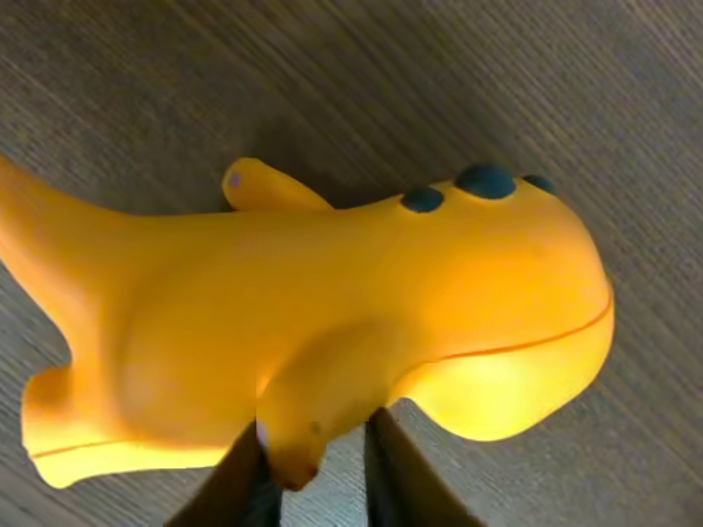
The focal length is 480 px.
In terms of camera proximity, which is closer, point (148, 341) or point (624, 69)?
point (148, 341)

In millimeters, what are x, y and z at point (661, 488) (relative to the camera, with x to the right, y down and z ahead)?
(120, 87, 188)

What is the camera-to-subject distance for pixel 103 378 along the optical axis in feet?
0.32

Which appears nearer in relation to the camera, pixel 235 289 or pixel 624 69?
pixel 235 289

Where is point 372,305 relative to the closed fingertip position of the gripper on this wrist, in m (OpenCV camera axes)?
(0.010, -0.025, 0.007)

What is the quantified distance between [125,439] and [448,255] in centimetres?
8.0

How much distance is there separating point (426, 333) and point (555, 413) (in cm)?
10.3

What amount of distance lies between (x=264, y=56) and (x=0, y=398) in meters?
0.14

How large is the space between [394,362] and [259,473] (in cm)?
3.5

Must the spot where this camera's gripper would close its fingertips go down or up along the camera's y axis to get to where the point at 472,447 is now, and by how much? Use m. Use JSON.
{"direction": "down", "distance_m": 0.032}

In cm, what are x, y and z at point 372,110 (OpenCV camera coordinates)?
(0.7, -5.1, 15.9)

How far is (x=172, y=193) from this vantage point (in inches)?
5.86

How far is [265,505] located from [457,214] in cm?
7.2

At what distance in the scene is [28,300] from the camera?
0.14 meters

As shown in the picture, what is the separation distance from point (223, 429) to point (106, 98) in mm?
110

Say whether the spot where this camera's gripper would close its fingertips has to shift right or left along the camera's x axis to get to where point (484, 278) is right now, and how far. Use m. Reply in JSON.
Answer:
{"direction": "right", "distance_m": 0.035}

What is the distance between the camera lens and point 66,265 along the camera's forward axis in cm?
9.8

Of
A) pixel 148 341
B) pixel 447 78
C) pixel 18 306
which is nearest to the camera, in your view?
pixel 148 341

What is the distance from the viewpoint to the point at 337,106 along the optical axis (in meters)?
0.16

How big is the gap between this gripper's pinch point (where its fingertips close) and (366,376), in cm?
1.4

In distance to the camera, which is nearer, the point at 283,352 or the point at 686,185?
the point at 283,352

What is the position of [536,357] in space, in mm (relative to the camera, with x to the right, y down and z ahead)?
(41, 21, 109)

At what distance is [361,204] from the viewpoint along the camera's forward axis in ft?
0.52

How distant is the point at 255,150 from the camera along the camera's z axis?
15.2 centimetres

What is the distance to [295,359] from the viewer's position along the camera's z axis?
0.10 meters

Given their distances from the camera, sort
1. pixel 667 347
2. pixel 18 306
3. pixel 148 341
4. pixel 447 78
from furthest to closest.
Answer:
1. pixel 667 347
2. pixel 447 78
3. pixel 18 306
4. pixel 148 341

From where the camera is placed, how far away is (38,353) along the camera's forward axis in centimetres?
14.4
